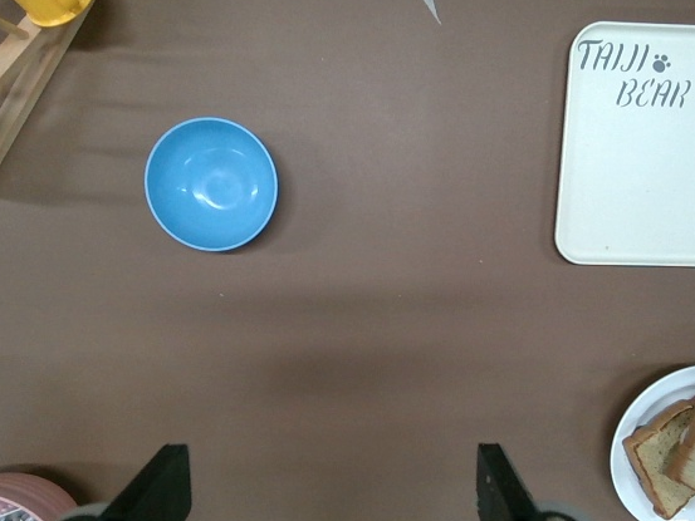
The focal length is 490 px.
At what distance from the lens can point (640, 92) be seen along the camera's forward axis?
0.54 m

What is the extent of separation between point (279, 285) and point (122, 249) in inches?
7.24

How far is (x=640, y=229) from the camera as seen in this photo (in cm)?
55.5

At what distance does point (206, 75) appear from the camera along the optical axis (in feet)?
1.78

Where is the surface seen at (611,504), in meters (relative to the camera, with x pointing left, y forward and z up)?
(-0.339, 0.601, -0.314)

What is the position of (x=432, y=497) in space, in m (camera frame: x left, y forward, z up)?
(-0.108, 0.600, -0.299)

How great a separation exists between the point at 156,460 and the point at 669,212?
1.992ft

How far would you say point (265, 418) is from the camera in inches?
23.20

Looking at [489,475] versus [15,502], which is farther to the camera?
[15,502]

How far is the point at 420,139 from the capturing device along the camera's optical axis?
1.795ft

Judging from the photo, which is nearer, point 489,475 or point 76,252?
point 489,475

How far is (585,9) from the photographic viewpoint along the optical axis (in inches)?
20.77

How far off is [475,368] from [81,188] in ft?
1.65

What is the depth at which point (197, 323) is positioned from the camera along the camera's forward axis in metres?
0.58

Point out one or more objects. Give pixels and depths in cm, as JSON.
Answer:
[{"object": "tan bread slice", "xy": [655, 457], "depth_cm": 55.7}]

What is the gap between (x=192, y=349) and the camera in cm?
58.0

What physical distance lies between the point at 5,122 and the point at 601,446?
30.94 inches
